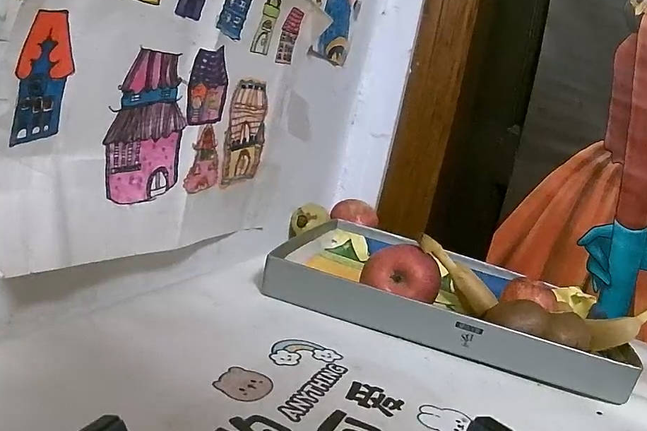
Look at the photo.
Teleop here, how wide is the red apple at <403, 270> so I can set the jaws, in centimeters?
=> That'd be about 4.6 cm.
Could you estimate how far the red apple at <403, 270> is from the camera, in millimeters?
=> Its depth is about 436 mm.
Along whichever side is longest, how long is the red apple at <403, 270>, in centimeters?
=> 6.5 cm or so.
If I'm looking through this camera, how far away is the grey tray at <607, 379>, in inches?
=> The depth is 15.3 in.
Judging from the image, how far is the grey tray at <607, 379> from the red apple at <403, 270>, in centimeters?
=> I'd say 20.5 cm.
